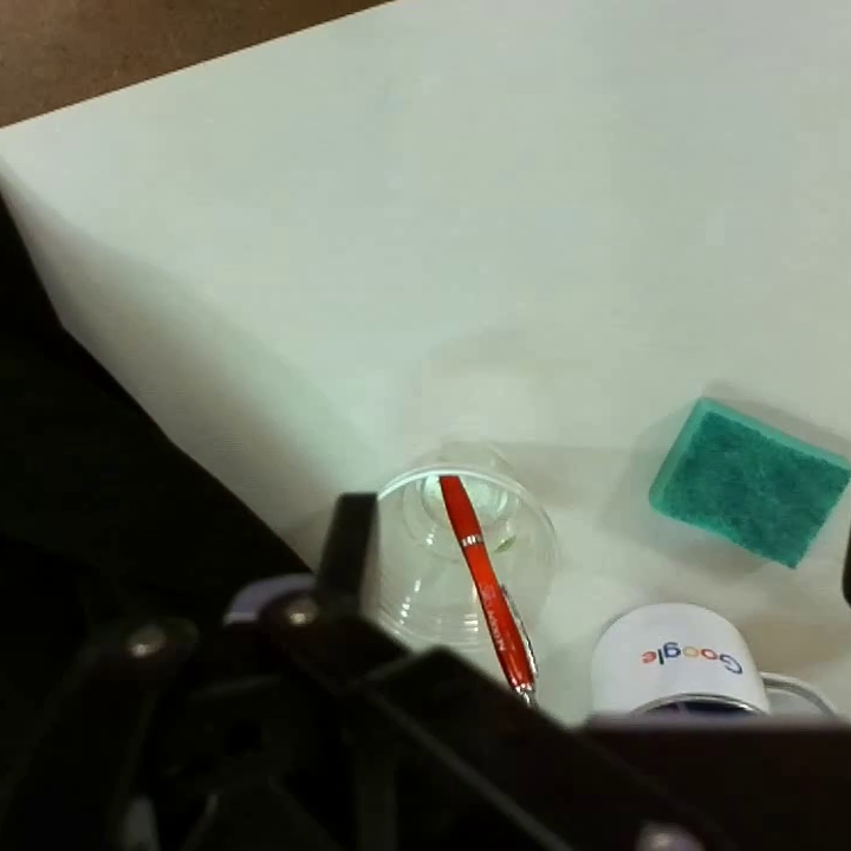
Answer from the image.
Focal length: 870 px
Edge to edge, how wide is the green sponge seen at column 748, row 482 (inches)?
About 3.2 inches
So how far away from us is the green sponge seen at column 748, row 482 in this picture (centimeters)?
About 42.5 centimeters
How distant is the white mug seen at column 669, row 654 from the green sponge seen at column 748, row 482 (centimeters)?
About 9.3 centimeters
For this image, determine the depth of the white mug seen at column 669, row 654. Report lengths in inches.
About 16.9 inches
